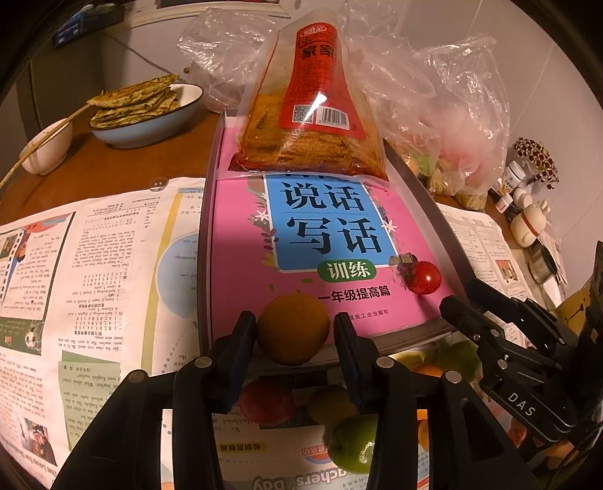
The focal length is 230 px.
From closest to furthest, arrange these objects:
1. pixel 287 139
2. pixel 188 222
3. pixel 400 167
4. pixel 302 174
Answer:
1. pixel 188 222
2. pixel 287 139
3. pixel 302 174
4. pixel 400 167

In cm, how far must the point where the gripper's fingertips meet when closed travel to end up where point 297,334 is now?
3.3

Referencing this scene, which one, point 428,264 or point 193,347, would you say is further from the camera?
point 428,264

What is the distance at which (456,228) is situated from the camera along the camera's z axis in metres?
0.271

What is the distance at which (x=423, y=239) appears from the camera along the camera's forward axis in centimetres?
22.4

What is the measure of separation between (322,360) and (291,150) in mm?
191

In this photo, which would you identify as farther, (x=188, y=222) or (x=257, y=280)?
(x=188, y=222)

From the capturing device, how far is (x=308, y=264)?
0.579 ft

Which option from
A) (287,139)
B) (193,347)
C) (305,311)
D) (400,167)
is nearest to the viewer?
(305,311)

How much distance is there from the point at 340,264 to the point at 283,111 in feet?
0.532

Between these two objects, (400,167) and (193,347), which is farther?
(400,167)

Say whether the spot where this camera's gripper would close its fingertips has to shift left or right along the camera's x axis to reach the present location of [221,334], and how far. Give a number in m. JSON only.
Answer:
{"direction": "left", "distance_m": 0.046}

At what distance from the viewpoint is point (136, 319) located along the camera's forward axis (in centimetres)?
13.1

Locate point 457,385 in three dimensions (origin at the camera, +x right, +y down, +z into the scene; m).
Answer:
(0.052, 0.041, 0.054)

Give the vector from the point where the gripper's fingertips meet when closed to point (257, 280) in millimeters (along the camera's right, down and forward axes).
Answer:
(-27, -19, 30)

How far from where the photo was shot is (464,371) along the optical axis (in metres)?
0.123

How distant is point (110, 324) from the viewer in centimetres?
12.3

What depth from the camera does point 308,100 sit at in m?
0.195

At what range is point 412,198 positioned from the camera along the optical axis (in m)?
0.249

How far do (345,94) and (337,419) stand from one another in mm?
309

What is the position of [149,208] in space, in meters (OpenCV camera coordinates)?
(-0.141, -0.047, 0.186)

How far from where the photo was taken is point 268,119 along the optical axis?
21.2 centimetres

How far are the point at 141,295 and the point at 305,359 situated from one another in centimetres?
12.7

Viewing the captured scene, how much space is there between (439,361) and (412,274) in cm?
7.5

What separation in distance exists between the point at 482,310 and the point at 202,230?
23.1 centimetres

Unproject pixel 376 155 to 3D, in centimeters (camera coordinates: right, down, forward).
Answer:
(9.2, -11.8, 24.0)

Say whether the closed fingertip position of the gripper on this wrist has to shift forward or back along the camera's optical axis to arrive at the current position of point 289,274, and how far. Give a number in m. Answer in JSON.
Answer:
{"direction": "forward", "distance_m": 0.038}
